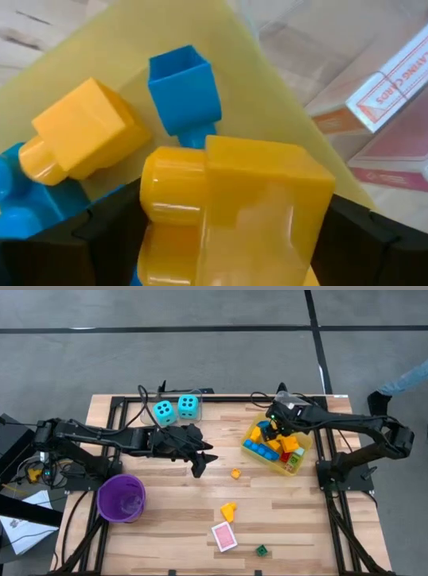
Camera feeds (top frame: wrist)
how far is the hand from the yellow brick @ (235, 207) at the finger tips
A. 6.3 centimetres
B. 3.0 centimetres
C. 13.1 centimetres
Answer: B
